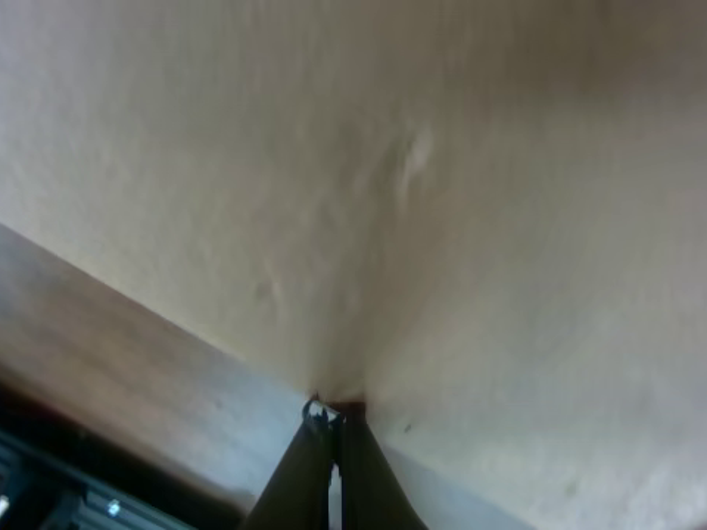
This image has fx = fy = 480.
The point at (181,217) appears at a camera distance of 190 millimeters.
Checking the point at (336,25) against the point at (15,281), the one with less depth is the point at (336,25).
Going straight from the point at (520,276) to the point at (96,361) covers 214 millimeters.
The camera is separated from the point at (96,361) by 247 millimeters.
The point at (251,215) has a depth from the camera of 186 millimeters.
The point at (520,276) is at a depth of 182 millimeters.
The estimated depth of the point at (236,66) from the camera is 157 millimeters.
